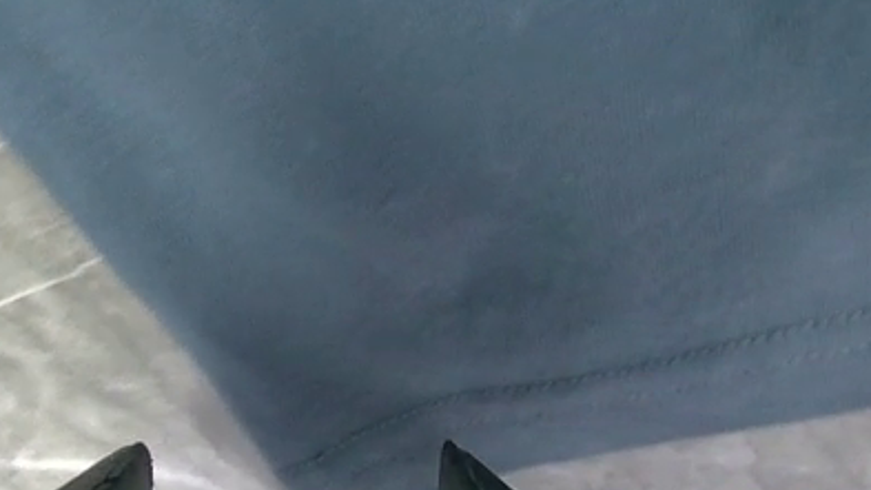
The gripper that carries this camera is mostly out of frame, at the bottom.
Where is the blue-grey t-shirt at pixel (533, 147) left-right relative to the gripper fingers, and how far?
That's 3.3 cm to the right.

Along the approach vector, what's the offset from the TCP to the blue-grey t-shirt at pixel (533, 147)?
The blue-grey t-shirt at pixel (533, 147) is 1.2 cm ahead.

